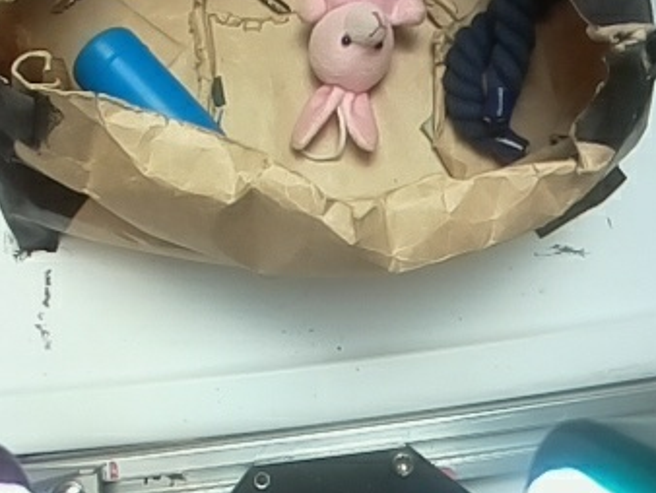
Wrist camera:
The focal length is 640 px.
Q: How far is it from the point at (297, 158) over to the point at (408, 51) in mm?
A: 70 millimetres
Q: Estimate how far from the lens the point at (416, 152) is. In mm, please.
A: I'd say 284 millimetres.
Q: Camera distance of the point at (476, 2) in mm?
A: 293 millimetres from the camera.
